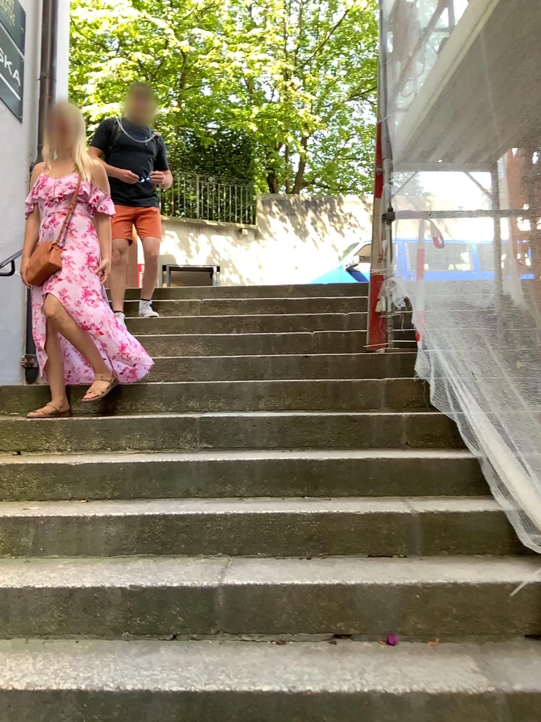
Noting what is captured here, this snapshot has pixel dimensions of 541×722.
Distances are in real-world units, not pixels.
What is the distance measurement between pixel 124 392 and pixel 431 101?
2237 mm

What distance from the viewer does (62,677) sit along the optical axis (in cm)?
169

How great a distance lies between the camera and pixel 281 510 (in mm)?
2303

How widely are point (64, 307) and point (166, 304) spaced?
1.68m

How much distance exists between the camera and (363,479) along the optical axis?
8.47ft

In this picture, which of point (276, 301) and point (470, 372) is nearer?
point (470, 372)

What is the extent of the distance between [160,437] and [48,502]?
65 centimetres

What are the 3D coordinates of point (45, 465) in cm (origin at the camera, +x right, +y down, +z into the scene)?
(-102, 48, 270)

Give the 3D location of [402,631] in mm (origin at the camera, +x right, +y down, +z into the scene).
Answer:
(416, 863, 1903)

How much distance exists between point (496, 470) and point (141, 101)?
11.5 feet

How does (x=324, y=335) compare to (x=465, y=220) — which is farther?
(x=324, y=335)

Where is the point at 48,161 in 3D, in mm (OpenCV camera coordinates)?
(-1202, -1064, 3230)

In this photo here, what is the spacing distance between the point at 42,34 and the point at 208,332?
2253 mm

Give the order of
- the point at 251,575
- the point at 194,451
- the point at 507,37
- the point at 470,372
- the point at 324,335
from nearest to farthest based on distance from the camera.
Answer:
1. the point at 251,575
2. the point at 507,37
3. the point at 470,372
4. the point at 194,451
5. the point at 324,335

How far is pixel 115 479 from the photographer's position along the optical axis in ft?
8.68

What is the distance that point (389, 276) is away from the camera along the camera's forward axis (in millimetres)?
3809

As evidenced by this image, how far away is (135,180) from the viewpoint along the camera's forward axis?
4262 mm

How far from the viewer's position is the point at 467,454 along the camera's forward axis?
8.54ft

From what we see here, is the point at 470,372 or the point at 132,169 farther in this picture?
the point at 132,169

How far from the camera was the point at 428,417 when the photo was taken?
303 cm

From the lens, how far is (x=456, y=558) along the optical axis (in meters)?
2.09

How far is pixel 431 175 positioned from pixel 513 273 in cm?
104

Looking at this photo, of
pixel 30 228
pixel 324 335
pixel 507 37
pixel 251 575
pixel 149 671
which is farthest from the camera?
pixel 324 335
